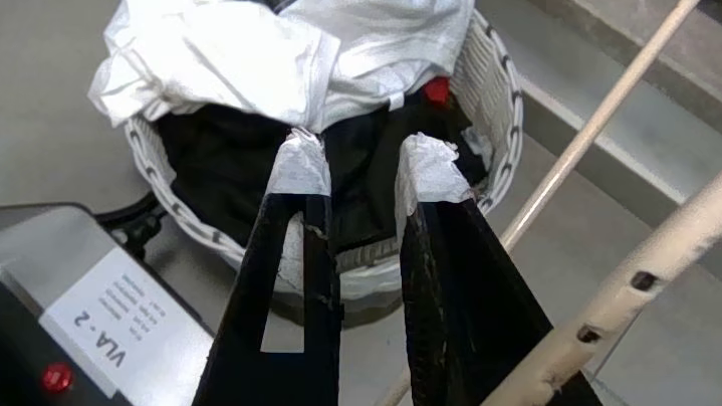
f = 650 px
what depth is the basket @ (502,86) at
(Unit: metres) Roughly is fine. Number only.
0.63

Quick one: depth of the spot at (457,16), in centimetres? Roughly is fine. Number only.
63

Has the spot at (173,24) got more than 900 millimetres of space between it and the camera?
no

